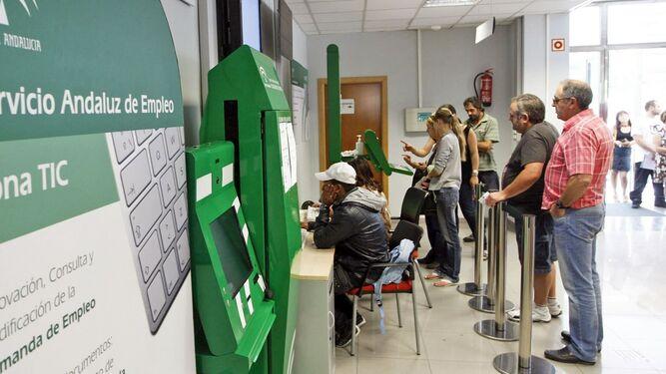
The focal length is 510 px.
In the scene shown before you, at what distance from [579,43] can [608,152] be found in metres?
5.25

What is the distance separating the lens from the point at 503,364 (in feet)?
9.51

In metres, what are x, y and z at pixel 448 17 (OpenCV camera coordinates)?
(1.43, -2.10, 6.28)

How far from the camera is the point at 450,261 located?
4324mm

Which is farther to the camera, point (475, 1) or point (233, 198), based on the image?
point (475, 1)

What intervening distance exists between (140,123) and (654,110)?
8.23 metres

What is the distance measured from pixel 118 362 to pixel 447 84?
265 inches

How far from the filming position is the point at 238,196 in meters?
1.72

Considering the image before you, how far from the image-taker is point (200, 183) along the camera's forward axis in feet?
4.25

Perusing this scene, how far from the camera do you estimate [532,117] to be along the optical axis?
3.25 m

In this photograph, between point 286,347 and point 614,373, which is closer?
point 286,347

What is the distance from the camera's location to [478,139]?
5160 mm

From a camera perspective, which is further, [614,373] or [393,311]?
[393,311]

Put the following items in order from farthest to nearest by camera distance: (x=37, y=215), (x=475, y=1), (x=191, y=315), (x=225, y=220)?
(x=475, y=1) > (x=225, y=220) > (x=191, y=315) > (x=37, y=215)

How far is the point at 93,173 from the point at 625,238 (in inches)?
251

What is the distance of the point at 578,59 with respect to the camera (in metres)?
7.23

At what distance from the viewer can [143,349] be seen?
0.95 metres

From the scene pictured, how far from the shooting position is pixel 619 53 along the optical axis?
7195mm

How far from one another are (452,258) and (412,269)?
1.39m

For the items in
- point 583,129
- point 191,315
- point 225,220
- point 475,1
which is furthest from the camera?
point 475,1

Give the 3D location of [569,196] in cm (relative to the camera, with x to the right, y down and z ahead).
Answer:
(123, 5, 263)

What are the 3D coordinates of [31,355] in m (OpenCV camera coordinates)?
(-0.38, 0.21, 0.64)

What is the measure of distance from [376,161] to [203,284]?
361 cm
